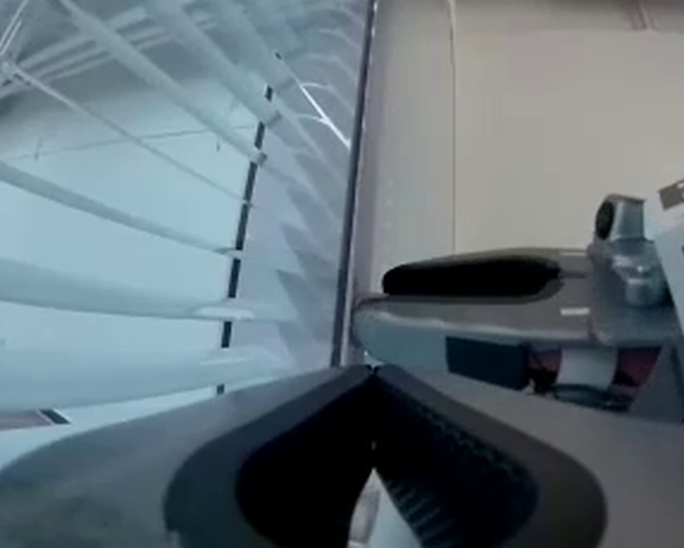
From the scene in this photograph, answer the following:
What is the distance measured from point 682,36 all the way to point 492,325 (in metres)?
2.182

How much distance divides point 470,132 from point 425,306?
140.0 cm

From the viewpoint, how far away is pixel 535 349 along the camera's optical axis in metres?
0.118

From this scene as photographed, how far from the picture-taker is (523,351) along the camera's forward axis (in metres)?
0.119

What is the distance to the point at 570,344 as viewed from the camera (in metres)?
0.110

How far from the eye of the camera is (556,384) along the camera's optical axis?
0.396 ft

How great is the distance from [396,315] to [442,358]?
0.083 ft

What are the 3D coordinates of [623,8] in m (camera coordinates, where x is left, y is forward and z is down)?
(-1.437, 1.173, -1.246)

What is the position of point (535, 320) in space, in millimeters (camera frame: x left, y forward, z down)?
(-68, 121, 19)

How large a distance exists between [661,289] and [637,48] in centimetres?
193.9

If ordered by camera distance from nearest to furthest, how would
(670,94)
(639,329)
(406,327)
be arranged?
(639,329), (406,327), (670,94)

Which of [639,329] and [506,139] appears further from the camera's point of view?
[506,139]

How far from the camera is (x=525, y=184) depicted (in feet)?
4.131

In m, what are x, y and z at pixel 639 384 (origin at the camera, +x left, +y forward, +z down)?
(-0.101, 0.105, 0.044)

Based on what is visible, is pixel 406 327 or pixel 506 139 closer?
pixel 406 327

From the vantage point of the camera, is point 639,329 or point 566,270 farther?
point 566,270

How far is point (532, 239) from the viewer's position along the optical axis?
48.86 inches

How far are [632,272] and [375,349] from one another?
10.8 cm

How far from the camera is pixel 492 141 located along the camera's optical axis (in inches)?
51.24

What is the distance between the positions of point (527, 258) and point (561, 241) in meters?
1.270

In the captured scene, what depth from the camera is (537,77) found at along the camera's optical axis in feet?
4.178

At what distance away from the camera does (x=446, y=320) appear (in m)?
0.138

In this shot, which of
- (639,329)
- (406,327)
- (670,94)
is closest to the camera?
(639,329)
